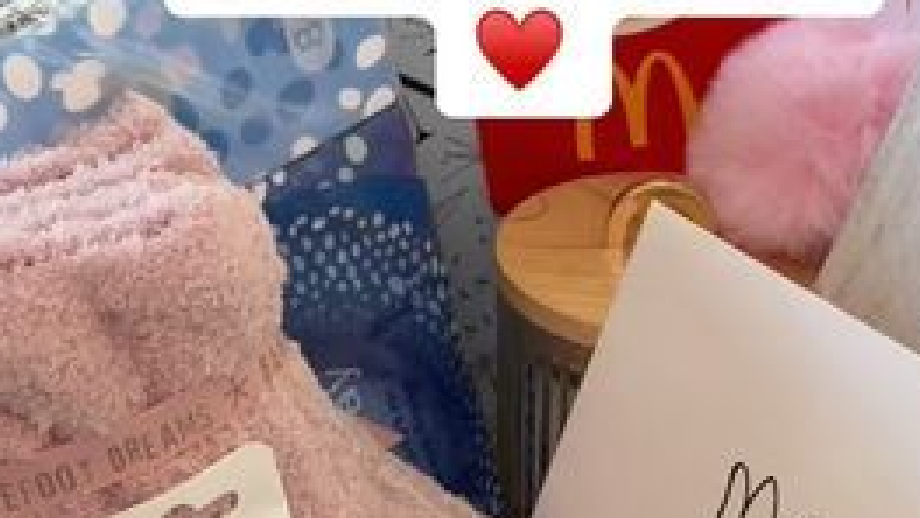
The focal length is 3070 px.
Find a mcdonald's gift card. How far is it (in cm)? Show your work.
Location: (627, 120)
Edge pixels: (491, 194), (764, 22)
Size in pixels = √((764 − 491)² + (194 − 22)²) = 323 px
Real size ≈ 8.6 cm
Depth = focal length × real size / size in pixels = 3070 × 8.6 / 323 = 81.7 cm
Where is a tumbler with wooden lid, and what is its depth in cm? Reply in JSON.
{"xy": [561, 306], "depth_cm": 76.3}
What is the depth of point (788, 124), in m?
0.765
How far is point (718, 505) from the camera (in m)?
0.722
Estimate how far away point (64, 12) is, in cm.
72.7
